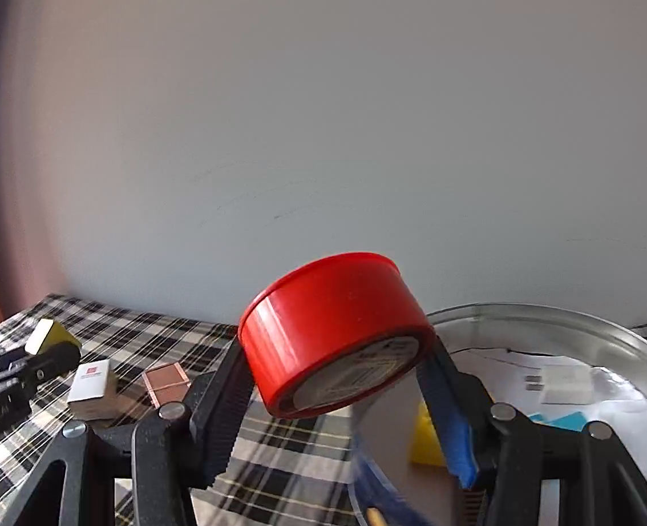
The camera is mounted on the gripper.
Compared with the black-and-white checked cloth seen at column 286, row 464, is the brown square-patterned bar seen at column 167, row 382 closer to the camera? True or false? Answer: false
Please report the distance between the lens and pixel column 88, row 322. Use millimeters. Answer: 454 mm
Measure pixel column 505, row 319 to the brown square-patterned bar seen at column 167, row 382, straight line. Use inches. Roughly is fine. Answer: 13 in
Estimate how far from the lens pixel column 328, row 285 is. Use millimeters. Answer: 85 mm
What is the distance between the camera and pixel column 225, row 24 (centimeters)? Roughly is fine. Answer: 35 cm
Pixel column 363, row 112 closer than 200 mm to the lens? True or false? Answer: false
